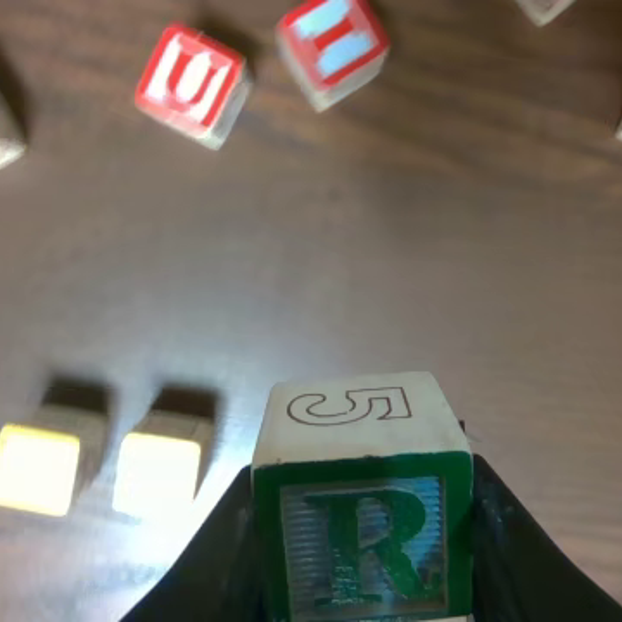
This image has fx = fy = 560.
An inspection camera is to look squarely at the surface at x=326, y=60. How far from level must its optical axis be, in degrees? 89
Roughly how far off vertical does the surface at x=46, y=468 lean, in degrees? 89
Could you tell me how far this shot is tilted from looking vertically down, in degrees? 7
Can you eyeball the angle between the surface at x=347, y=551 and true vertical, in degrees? 84
